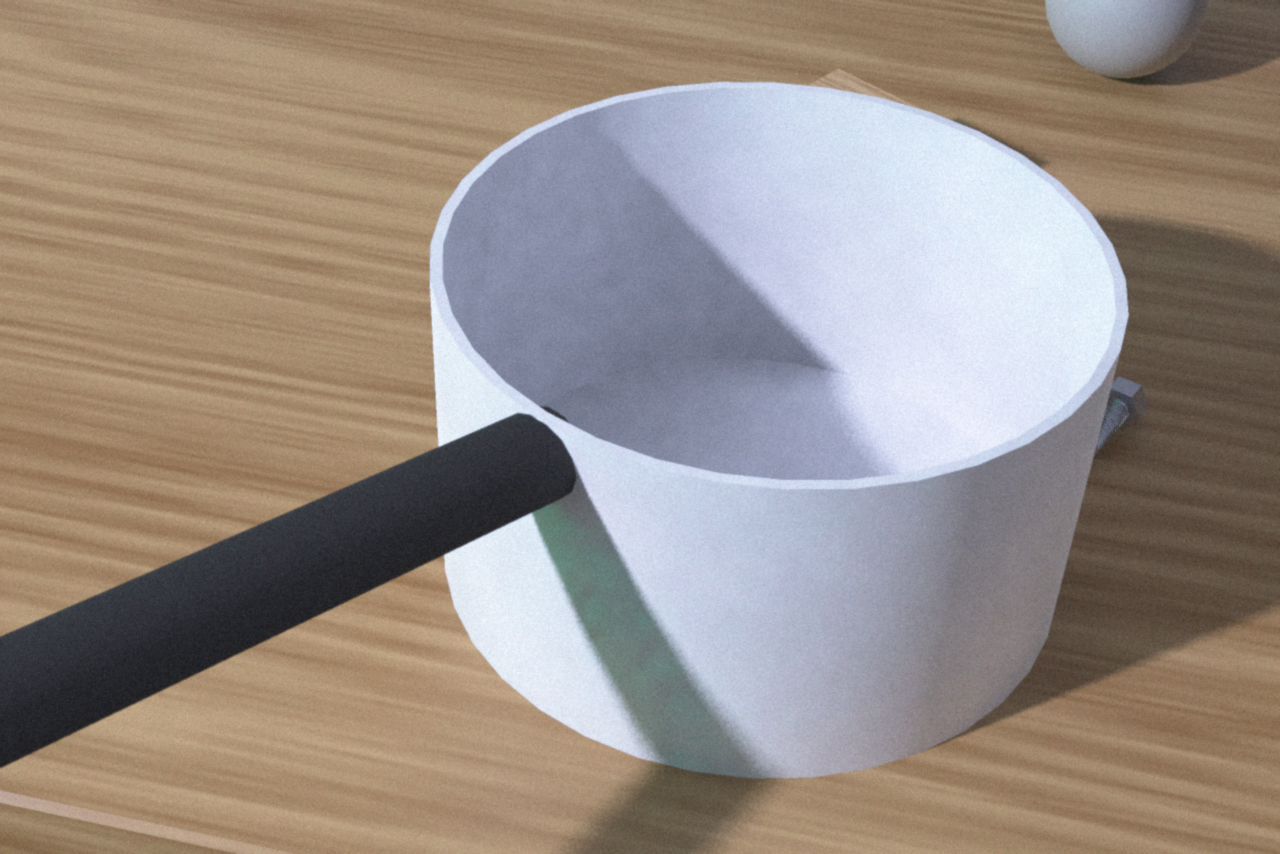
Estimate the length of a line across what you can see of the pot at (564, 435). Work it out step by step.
True size ≈ 16.2 cm
Edge pixels: (561, 721), (568, 111)
Apparent size = √((568 − 561)² + (721 − 111)²) = 610 px
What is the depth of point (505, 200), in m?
0.60
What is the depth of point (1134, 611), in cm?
60.7
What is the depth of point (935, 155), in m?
0.62
